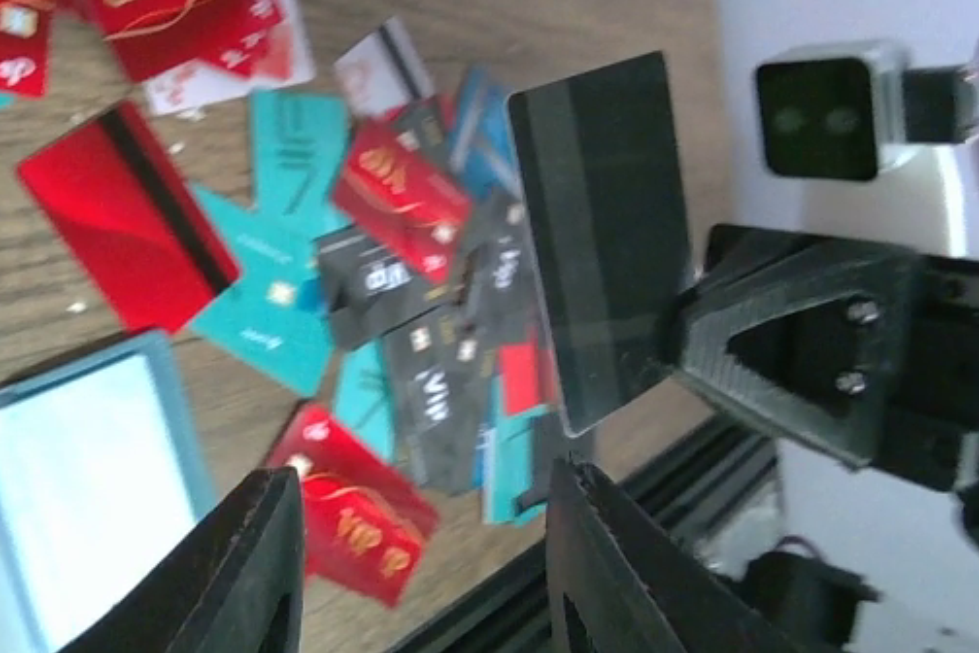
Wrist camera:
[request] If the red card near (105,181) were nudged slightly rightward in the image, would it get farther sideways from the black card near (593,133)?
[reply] No.
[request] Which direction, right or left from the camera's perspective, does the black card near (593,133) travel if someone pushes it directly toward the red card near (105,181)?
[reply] Left.
